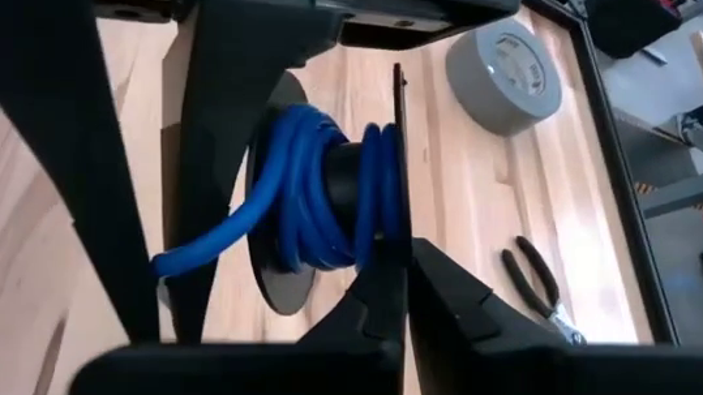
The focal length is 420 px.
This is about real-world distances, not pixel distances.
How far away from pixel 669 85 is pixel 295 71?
354.3 cm

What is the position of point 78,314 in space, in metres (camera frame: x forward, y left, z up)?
(0.243, 0.154, -0.066)

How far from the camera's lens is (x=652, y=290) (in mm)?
509

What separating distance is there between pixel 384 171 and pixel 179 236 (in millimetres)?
51

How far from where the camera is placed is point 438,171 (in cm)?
42.2

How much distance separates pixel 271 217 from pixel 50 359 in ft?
0.662

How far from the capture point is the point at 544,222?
47.4 centimetres

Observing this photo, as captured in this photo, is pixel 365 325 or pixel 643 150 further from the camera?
pixel 643 150

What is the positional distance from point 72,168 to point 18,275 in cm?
21.0

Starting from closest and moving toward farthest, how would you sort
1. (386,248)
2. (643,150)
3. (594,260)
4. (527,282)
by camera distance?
(386,248)
(527,282)
(594,260)
(643,150)

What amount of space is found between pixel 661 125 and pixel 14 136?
10.676ft

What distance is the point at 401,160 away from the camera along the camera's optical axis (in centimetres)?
10.8

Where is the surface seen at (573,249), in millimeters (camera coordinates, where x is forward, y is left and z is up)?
(481, -258, -61)

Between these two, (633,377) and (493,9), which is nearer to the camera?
(633,377)

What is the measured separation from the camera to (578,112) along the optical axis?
599 mm

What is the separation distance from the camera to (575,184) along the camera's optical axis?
53.1 centimetres

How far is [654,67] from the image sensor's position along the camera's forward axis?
9.553ft

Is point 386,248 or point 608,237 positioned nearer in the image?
point 386,248

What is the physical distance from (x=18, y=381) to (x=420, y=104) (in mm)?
382

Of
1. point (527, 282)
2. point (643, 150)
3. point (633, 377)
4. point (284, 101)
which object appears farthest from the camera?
point (643, 150)

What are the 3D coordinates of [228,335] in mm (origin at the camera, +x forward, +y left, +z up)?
(277, 79, -89)

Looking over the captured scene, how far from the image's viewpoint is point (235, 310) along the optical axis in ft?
0.933

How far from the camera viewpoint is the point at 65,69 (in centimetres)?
7.3
